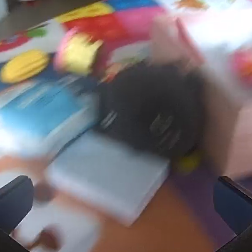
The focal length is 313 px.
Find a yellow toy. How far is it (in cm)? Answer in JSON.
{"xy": [79, 50], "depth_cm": 35.6}
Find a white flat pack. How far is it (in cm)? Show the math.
Location: (108, 177)
Edges: (89, 205), (122, 144)
Apparent span = √((122 - 89)² + (205 - 144)²) = 69 px
Physical span ≈ 5.2 cm
Depth = focal length × physical span / apparent span = 313 × 5.2 / 69 = 23.6 cm
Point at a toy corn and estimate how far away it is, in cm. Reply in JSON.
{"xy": [25, 67], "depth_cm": 36.2}
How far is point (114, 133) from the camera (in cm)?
24.1
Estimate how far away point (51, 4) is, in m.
2.450
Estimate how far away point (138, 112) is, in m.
0.220
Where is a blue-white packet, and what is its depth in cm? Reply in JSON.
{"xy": [33, 113], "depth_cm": 22.9}
